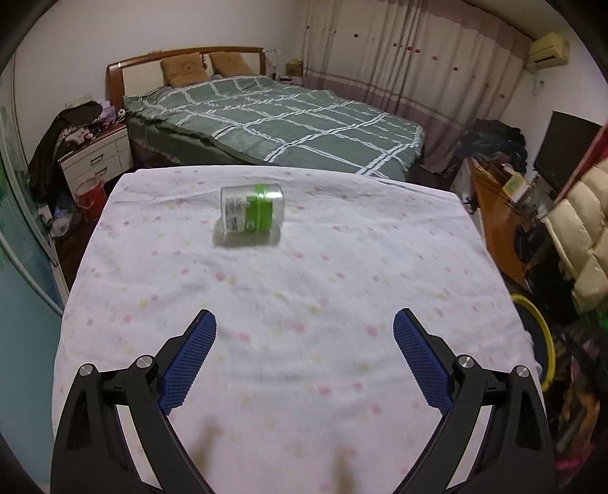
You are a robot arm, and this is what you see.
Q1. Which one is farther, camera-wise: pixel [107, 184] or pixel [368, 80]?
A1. pixel [368, 80]

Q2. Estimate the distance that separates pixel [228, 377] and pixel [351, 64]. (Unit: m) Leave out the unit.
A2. 3.433

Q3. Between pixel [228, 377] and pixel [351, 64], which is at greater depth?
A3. pixel [351, 64]

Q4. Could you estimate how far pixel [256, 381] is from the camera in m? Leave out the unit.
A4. 0.168

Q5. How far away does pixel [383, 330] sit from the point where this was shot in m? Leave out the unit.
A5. 0.218

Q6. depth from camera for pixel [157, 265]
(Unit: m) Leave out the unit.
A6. 0.224

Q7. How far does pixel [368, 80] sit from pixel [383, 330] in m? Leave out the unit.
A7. 3.241

